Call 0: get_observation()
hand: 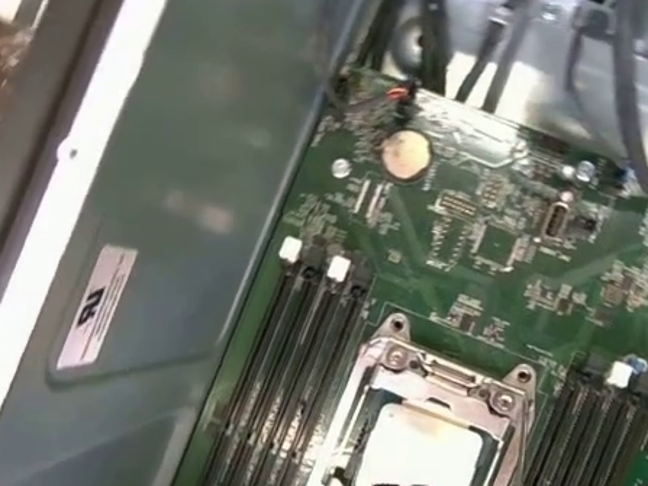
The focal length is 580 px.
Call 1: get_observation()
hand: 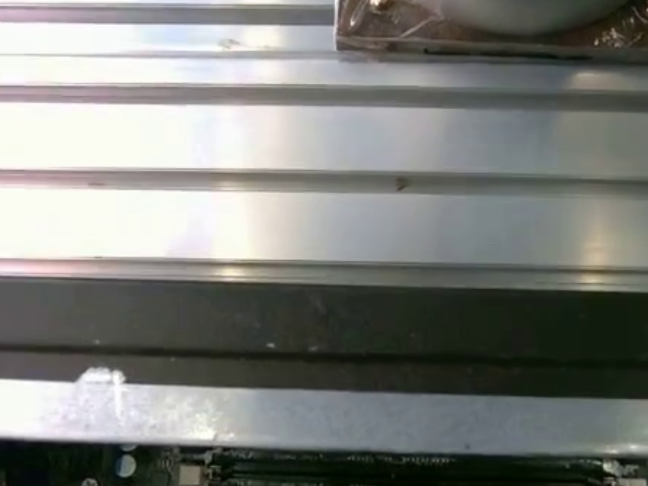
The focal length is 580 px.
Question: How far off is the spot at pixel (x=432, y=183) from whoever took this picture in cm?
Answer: 24.8cm

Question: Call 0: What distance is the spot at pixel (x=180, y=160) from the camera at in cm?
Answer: 14.9cm

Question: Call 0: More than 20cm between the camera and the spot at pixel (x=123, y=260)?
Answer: nope

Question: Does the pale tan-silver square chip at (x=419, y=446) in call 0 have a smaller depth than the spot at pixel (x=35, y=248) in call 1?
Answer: yep

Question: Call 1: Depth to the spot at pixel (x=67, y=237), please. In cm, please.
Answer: 25.5cm

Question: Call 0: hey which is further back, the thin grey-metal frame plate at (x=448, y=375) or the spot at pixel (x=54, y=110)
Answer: the thin grey-metal frame plate at (x=448, y=375)

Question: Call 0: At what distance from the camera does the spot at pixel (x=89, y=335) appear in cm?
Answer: 14.0cm

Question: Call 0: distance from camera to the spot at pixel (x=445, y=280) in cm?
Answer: 23.5cm

